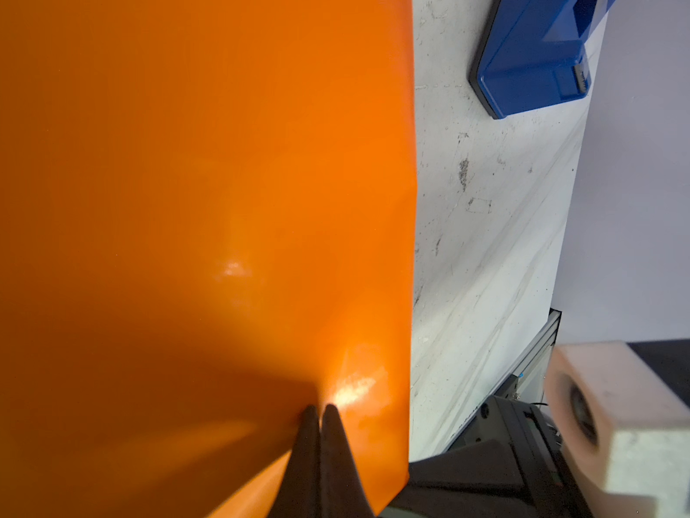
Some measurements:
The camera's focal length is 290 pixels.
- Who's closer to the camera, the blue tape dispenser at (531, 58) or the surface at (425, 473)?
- The surface at (425, 473).
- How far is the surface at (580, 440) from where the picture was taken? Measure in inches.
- Approximately 3.9 inches.
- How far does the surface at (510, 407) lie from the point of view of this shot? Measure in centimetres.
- Approximately 16.7 centimetres.
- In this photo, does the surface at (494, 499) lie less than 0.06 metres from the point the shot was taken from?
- No.
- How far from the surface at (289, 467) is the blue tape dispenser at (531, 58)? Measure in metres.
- Approximately 0.267 metres.
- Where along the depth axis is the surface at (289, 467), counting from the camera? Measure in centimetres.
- Approximately 6.8 centimetres.
